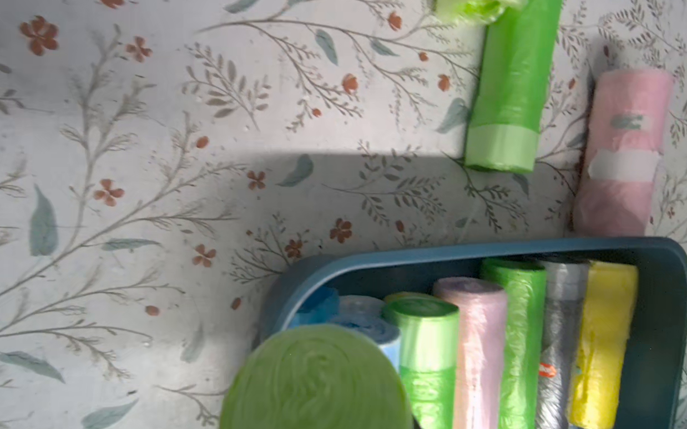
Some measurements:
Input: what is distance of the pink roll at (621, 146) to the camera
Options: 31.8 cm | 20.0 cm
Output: 31.8 cm
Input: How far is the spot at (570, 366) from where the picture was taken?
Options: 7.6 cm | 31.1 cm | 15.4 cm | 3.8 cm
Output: 31.1 cm
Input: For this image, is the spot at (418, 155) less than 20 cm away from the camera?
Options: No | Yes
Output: No
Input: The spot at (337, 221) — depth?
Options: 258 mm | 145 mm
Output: 258 mm
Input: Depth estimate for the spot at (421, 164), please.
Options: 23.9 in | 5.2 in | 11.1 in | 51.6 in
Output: 11.1 in
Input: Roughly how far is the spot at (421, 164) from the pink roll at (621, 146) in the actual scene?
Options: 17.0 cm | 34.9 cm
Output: 17.0 cm
